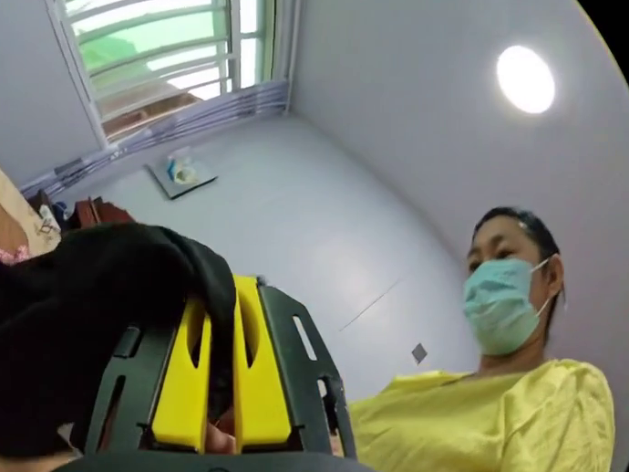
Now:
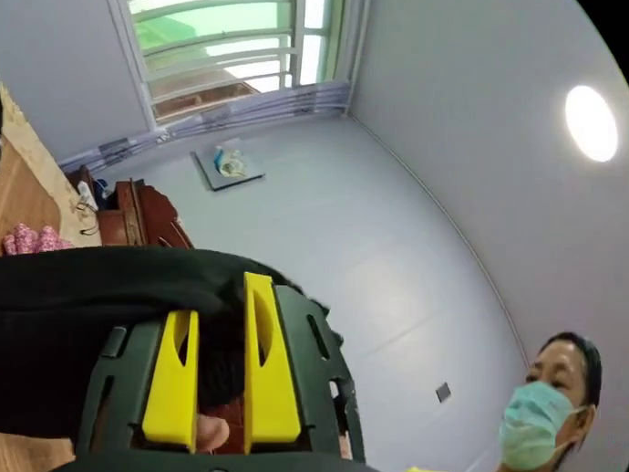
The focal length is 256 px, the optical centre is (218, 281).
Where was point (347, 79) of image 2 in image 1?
[285, 77]
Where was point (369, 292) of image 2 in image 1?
[329, 271]
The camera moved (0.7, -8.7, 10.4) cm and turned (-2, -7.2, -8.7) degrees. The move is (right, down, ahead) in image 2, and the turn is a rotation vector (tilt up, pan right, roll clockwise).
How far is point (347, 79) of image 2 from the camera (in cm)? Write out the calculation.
In image 1: (285, 77)
Lens distortion: too large to triangulate
Estimated depth ≈ 258.1 cm
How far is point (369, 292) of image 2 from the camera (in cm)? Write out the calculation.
In image 1: (329, 271)
Lens distortion: too large to triangulate
Estimated depth ≈ 197.4 cm
